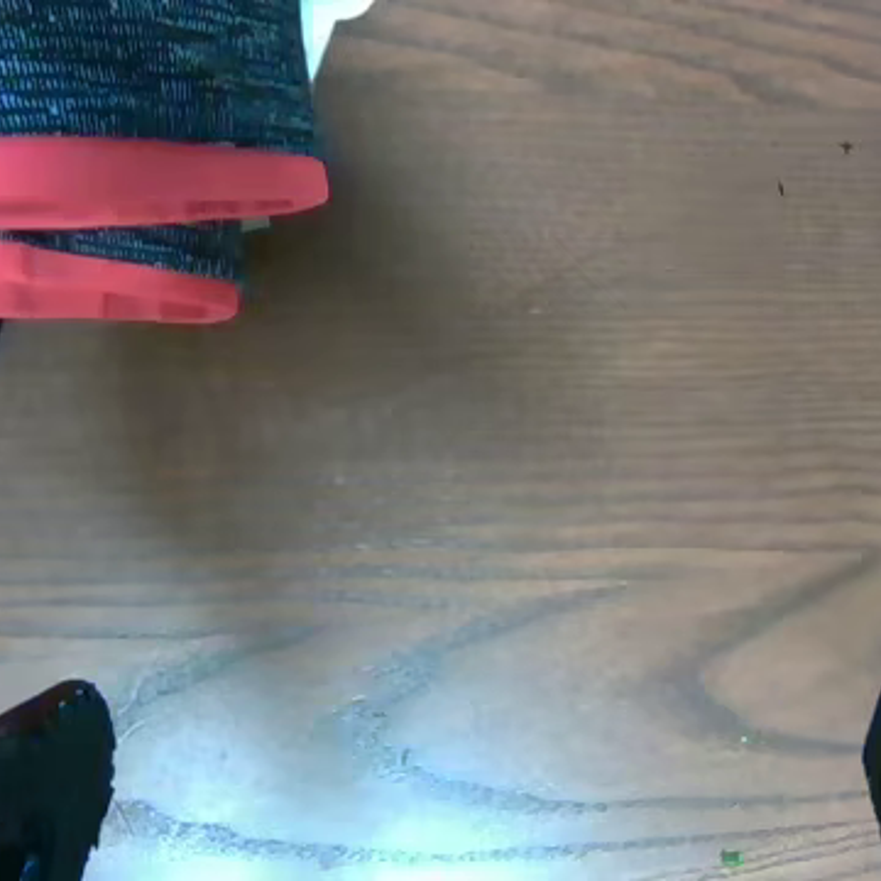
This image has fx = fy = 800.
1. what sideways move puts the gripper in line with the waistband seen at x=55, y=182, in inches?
Roughly 2.9 inches left.
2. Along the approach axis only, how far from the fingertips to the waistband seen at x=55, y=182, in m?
Looks like 0.076 meters.
